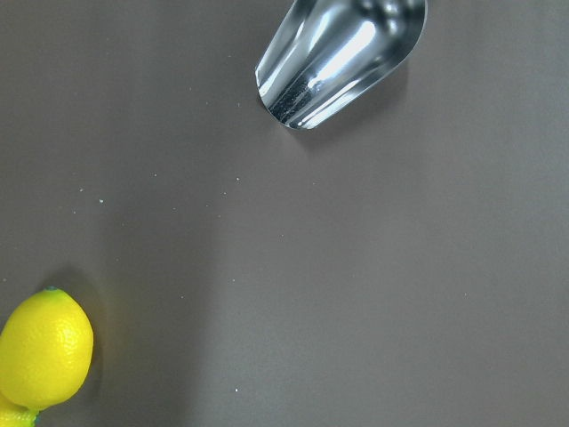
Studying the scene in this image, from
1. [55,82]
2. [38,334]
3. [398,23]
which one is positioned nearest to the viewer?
[38,334]

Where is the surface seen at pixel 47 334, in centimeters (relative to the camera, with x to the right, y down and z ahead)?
(-17.4, 8.9, 30.0)

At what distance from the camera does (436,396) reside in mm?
354

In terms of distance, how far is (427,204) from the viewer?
353 mm

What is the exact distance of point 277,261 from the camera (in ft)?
1.159

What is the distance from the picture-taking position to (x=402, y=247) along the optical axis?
0.353 m

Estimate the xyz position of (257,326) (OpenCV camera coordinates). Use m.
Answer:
(-0.024, 0.099, 0.353)

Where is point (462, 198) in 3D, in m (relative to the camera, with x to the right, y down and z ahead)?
(0.152, -0.011, 0.353)

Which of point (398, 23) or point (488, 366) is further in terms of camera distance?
point (488, 366)

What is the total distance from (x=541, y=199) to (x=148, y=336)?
1.176ft

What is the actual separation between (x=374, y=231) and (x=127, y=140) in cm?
22.6

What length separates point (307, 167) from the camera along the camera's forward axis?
353 mm

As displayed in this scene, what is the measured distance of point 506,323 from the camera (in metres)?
0.353

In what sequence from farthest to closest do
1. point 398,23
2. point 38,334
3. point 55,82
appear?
point 55,82 > point 398,23 > point 38,334

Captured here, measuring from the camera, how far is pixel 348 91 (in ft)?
1.092

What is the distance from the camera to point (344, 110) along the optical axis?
0.352 meters

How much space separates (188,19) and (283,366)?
0.309 meters

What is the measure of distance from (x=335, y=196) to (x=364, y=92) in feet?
0.300

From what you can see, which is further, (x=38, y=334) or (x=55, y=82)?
(x=55, y=82)

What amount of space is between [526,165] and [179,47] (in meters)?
0.315

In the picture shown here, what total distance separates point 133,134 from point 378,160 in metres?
0.211

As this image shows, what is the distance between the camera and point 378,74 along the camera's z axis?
1.074 feet

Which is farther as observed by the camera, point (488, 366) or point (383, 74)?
point (488, 366)
